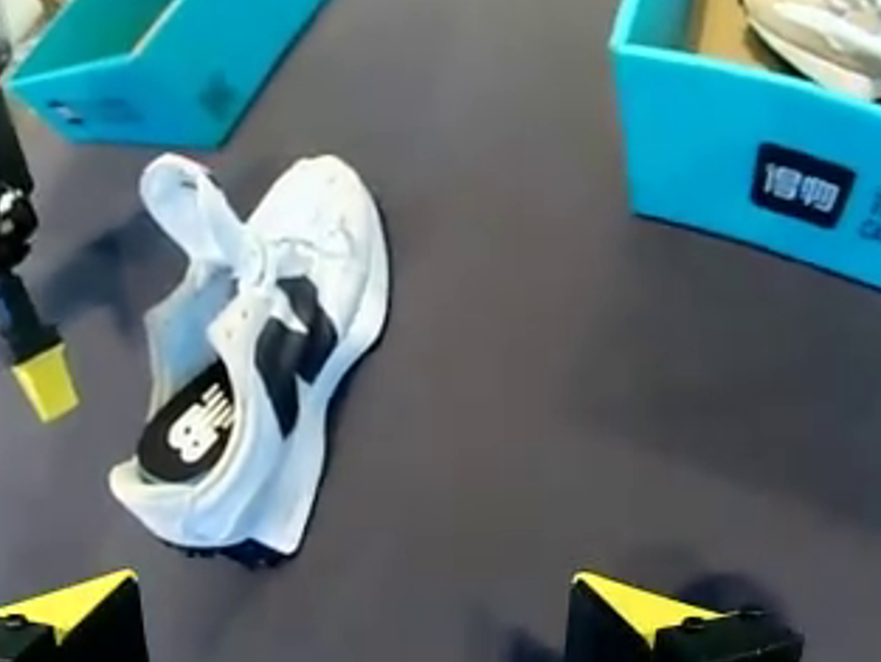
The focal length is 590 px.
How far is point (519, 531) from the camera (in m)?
0.32
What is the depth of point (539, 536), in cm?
31.4
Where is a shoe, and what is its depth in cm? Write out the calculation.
Position in the image: (277, 308)
Endpoints: (232, 552), (270, 187)
Apparent span = √((270 - 232)² + (552 - 187)²) = 367 px
True span ≈ 23.6 cm
Depth = focal length · true span / apparent span = 590 · 23.6 / 367 = 37.9 cm
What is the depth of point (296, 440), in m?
0.37
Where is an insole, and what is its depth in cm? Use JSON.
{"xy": [184, 443], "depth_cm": 33.4}
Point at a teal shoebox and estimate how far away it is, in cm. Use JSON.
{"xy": [772, 161], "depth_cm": 23.6}
